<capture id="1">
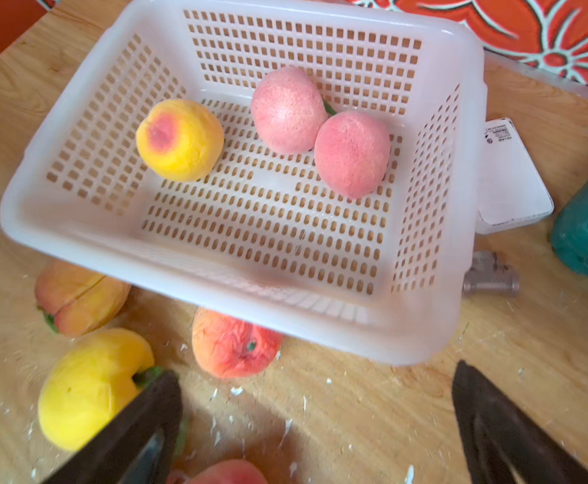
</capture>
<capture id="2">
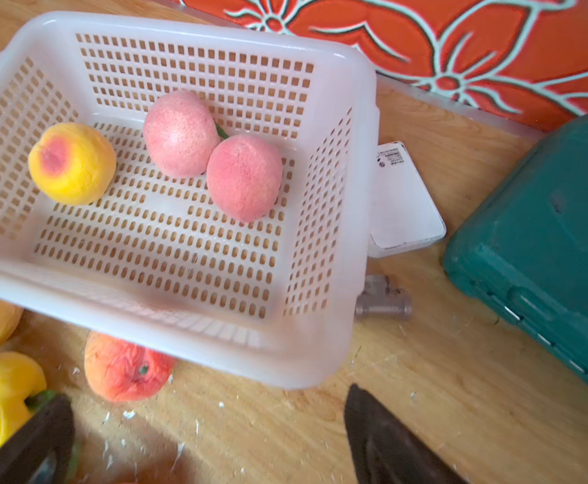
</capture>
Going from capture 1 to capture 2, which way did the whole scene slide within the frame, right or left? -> Left.
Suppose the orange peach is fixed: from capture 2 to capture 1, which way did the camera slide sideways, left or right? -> Left.
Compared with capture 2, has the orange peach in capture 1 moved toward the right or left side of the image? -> Right.
